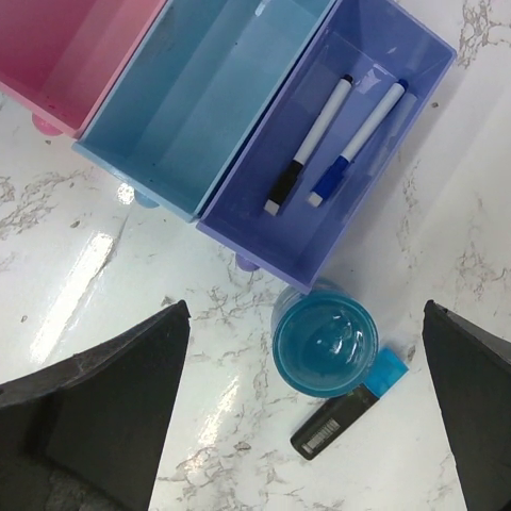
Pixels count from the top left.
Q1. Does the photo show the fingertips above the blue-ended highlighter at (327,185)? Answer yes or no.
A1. No.

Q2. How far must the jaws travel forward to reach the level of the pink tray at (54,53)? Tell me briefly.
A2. 0.201 m from the fingertips.

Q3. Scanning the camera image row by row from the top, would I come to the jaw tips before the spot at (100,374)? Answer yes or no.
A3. Yes.

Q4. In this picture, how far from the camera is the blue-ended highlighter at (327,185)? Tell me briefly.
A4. 0.295 m or so.

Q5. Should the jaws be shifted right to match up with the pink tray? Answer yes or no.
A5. No.

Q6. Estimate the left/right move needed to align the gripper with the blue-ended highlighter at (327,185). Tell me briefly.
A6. About 0.015 m to the right.

